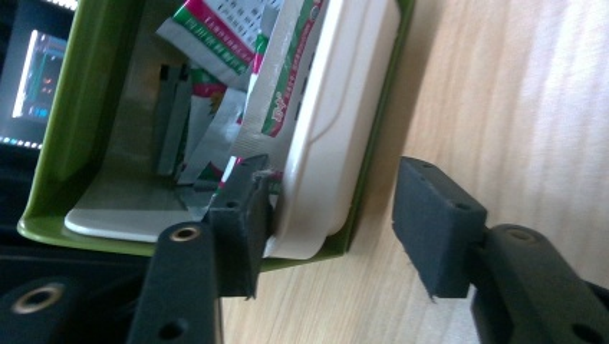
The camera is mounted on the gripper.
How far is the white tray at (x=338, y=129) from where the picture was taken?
0.109m
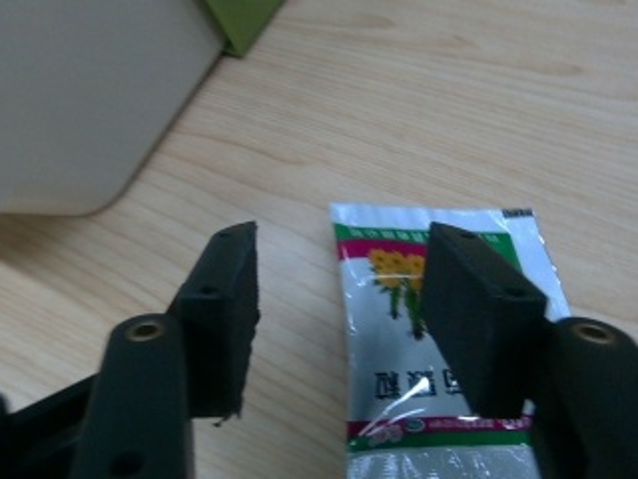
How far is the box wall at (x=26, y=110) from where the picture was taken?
0.107m
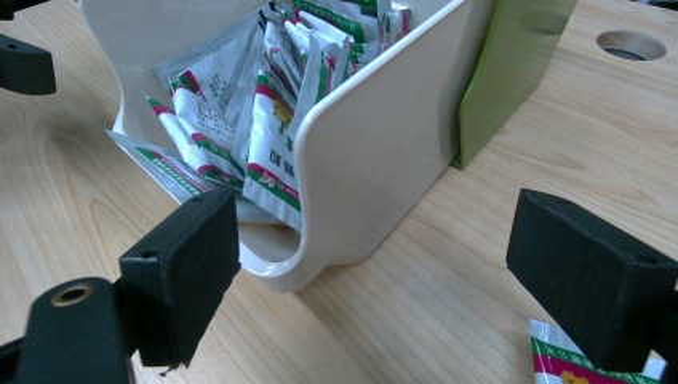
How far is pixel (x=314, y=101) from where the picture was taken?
0.157m
